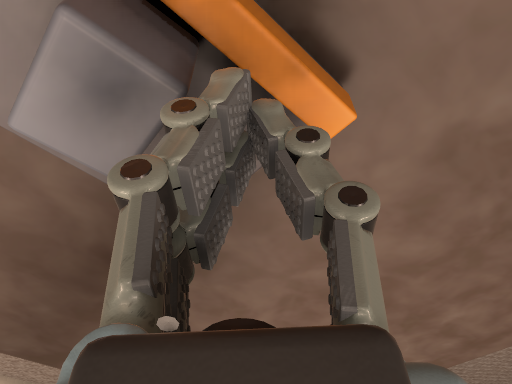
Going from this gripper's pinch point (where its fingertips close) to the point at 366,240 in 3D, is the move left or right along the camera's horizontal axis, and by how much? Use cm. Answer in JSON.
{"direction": "right", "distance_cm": 3.0}

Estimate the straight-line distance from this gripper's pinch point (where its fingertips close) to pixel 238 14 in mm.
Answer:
46

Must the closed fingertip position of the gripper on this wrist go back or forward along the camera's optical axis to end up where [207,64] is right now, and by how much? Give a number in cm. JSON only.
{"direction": "forward", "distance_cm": 4.0}

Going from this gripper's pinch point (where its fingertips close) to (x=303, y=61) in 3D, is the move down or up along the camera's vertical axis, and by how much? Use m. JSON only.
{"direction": "up", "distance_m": 0.033}

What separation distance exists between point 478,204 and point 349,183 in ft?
0.696

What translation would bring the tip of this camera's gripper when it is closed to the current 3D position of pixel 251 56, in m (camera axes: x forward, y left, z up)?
(0.014, 0.000, 0.033)

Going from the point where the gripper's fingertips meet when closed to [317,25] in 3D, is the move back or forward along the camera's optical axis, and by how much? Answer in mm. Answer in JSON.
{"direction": "forward", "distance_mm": 40}

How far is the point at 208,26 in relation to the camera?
0.491 feet

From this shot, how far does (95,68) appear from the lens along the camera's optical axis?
0.133 metres

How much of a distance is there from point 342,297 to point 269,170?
0.202 feet

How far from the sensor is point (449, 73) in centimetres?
20.2

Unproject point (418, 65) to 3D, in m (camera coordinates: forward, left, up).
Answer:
(0.199, -0.085, 0.066)

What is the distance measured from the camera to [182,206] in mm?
107

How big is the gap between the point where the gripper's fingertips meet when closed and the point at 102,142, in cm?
6.1

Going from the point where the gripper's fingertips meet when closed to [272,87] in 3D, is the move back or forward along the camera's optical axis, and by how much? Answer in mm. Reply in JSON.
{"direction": "forward", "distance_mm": 24}

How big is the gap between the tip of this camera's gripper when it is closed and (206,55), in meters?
0.060

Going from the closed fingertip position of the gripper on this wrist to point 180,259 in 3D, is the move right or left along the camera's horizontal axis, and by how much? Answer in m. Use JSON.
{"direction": "left", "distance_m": 0.020}

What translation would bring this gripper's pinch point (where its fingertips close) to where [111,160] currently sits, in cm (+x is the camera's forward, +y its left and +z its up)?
(1.7, 5.9, -1.0)

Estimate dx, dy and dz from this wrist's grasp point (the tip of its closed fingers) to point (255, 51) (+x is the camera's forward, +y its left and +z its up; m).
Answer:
(0.013, -0.002, 0.035)
